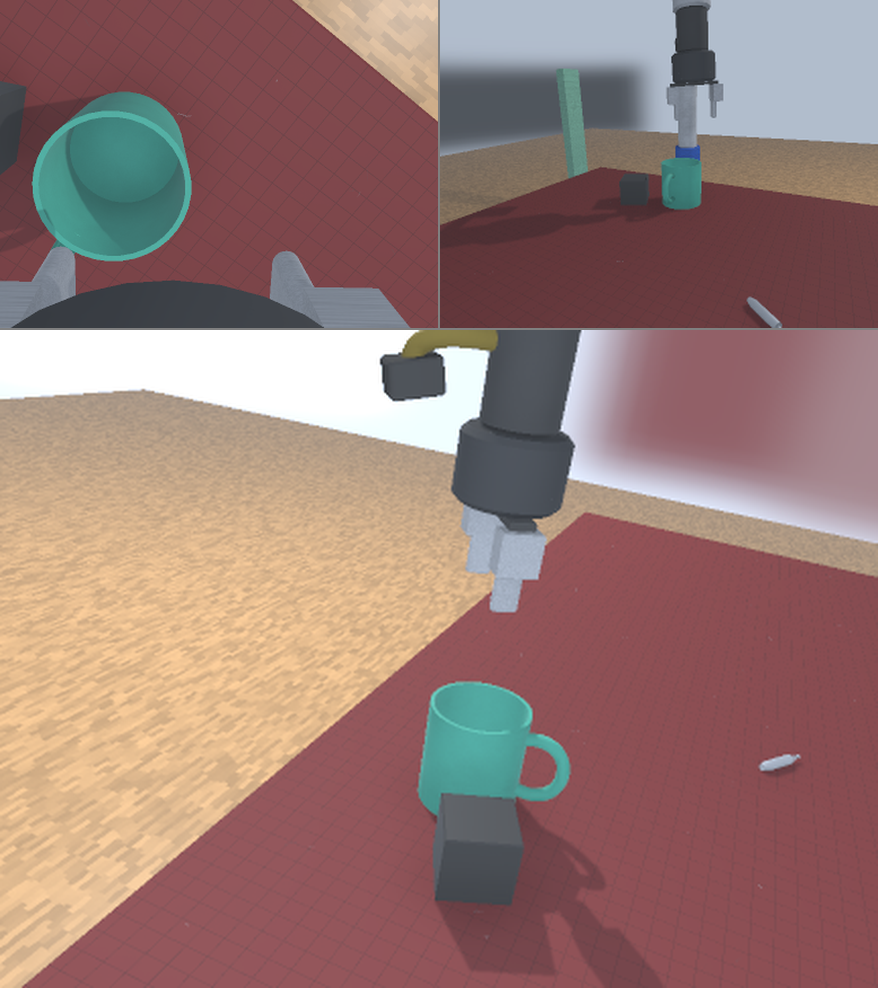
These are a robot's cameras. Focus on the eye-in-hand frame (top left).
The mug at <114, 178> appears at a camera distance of 299 millimeters.
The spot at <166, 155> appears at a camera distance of 299 millimeters.
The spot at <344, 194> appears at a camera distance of 327 millimeters.
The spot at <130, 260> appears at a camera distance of 320 millimeters.
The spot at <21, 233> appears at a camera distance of 305 millimeters.
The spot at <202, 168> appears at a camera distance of 309 millimeters.
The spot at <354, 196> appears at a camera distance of 328 millimeters.
